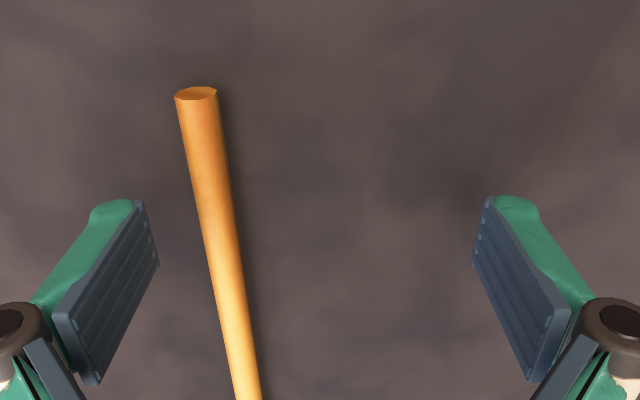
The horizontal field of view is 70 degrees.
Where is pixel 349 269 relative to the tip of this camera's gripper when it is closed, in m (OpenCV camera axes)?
(0.013, 0.017, 0.035)

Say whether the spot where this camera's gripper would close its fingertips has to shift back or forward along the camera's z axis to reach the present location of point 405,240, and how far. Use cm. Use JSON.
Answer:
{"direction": "forward", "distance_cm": 2.8}

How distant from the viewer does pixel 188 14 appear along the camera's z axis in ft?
0.401

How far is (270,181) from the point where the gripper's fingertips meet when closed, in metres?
0.025

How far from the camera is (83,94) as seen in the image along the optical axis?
134 mm

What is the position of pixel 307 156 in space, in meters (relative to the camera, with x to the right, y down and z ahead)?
(-0.004, -0.014, 0.145)

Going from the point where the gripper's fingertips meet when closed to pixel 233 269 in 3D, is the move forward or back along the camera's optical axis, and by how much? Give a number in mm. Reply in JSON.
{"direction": "forward", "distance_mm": 22}

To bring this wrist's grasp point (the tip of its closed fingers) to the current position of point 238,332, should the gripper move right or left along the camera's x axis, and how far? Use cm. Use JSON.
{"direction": "left", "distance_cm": 2.9}

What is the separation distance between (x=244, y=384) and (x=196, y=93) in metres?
0.124

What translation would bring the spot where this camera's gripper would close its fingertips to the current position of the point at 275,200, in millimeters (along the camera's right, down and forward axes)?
(-13, -9, 18)

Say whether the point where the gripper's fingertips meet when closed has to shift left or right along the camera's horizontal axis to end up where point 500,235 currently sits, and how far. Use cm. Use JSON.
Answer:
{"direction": "right", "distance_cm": 4.8}

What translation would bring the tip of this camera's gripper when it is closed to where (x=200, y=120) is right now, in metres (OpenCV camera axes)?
(-0.032, -0.031, -0.009)

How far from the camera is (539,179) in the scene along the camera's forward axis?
15.0 centimetres

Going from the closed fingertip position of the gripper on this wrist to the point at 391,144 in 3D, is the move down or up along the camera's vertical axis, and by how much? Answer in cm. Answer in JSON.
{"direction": "up", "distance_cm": 2.6}

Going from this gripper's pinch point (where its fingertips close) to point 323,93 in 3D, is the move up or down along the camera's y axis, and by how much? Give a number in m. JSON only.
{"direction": "up", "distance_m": 0.040}

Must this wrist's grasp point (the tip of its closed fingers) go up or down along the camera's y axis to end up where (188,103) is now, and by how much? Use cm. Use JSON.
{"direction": "up", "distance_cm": 3.5}

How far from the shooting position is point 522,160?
0.146m

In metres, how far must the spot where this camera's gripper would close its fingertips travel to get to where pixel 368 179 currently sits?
0.027
